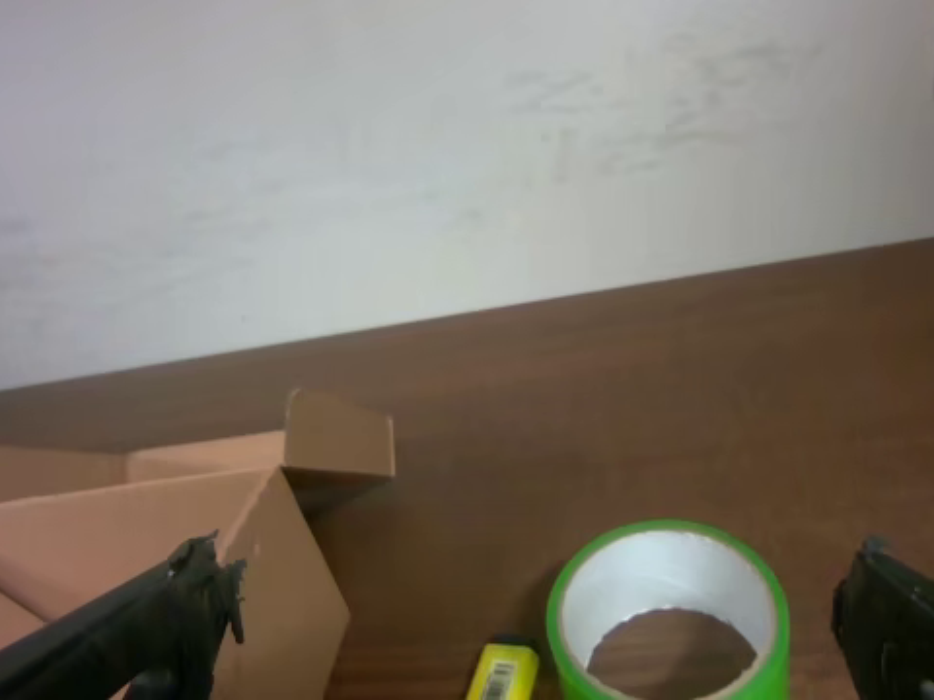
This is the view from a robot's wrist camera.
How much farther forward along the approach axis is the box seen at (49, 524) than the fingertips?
Around 0.16 m.
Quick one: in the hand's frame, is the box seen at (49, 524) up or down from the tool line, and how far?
0.13 m down.
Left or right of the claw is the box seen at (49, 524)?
Left.
